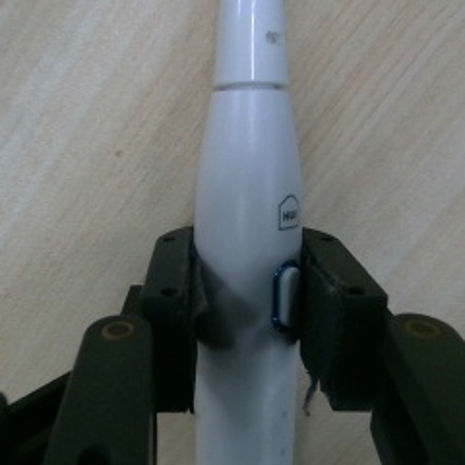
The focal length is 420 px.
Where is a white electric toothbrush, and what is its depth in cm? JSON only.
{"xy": [248, 179], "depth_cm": 7.2}
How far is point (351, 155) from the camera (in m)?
0.105
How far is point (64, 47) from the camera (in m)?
0.095
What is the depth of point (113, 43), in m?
0.096
